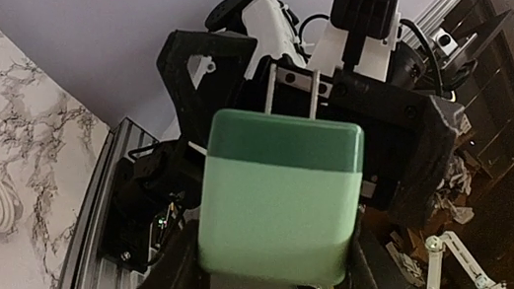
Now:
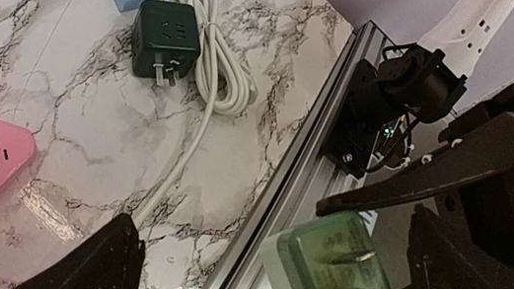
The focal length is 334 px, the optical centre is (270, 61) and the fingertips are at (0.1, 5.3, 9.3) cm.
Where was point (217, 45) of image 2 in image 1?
out of view
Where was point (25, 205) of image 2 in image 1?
out of view
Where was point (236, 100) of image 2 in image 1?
[3, 216]
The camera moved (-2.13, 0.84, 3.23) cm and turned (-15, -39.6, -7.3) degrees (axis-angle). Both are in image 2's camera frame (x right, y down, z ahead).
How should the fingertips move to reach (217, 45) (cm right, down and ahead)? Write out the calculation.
Same point in image 1: out of view, so can't triangulate
Estimated depth: about 34.2 cm
Right of the camera = (x - centre x) * depth / focal length = (217 - 270) * 34.2 / 334 = -5.4 cm
Down from the camera = (y - centre y) * depth / focal length = (45 - 61) * 34.2 / 334 = -1.6 cm
Offset = (right, down, depth) - fingertips = (-5.4, -1.6, 34.2) - (0.1, 5.3, 9.3) = (-5.5, -6.9, 24.9) cm
Between the fingers? no
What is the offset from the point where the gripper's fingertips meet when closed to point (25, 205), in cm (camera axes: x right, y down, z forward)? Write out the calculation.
Same point in image 1: out of view, so can't triangulate
Estimated depth: about 19.7 cm
Right of the camera: about -19.4 cm
Down from the camera: about 11.4 cm
Offset = (right, down, depth) - fingertips = (-19.4, 11.4, 19.7) - (0.1, 5.3, 9.3) = (-19.5, 6.1, 10.4) cm
Between the fingers? no
